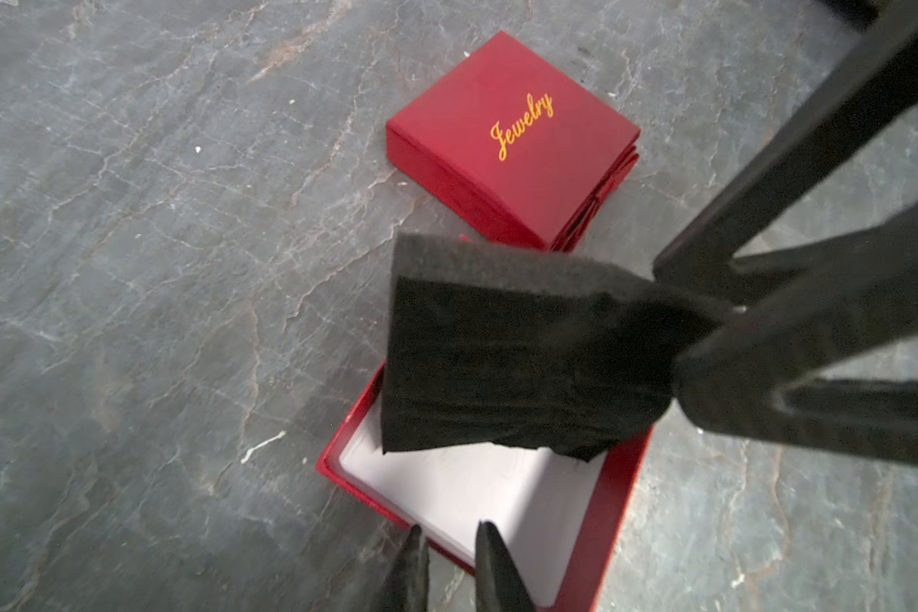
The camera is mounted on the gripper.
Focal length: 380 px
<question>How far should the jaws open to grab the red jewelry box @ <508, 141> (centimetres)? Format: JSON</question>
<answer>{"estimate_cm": 8.8}</answer>
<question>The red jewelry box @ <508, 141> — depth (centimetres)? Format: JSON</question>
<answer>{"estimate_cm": 16.1}</answer>
